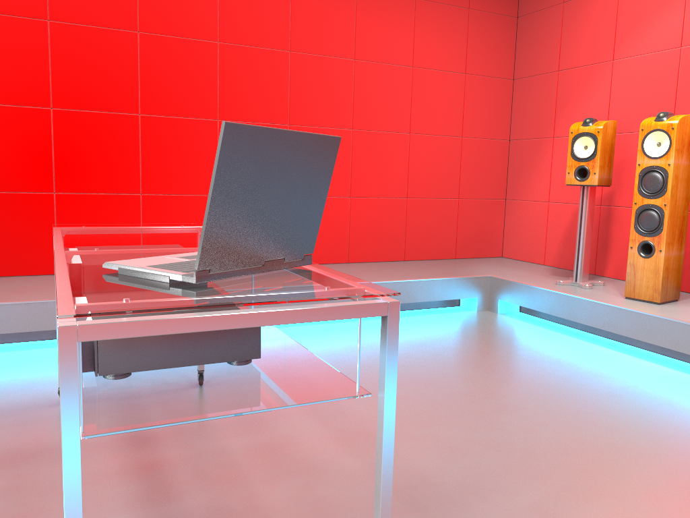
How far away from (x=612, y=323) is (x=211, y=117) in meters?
2.76

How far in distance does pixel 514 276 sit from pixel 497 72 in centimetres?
185

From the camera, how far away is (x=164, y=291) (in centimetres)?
101

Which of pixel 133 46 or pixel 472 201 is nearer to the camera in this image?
pixel 133 46

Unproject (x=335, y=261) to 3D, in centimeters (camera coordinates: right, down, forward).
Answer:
(-7, 2, 451)

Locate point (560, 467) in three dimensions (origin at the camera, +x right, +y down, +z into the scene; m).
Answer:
(0.68, 0.66, 1.90)

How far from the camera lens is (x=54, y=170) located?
3596 millimetres

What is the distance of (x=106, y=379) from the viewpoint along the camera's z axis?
3.89 ft

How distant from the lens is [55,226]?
6.90 ft

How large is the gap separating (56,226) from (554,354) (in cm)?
245

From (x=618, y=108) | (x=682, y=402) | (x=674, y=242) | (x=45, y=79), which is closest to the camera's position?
(x=682, y=402)

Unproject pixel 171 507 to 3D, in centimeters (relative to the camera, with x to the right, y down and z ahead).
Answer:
(-47, 67, 160)

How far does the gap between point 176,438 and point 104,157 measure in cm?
228

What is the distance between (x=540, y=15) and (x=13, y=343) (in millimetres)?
4339

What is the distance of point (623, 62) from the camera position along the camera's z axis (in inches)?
160

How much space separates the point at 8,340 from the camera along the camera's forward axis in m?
3.07

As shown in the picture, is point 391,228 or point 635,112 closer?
point 635,112

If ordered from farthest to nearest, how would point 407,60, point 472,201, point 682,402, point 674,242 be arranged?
point 472,201 → point 407,60 → point 674,242 → point 682,402

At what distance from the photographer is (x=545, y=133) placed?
4.71 m

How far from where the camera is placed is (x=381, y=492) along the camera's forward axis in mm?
1099

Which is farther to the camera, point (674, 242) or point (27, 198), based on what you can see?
point (27, 198)

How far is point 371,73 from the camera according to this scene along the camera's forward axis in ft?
14.5

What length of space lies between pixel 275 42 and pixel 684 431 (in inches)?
130
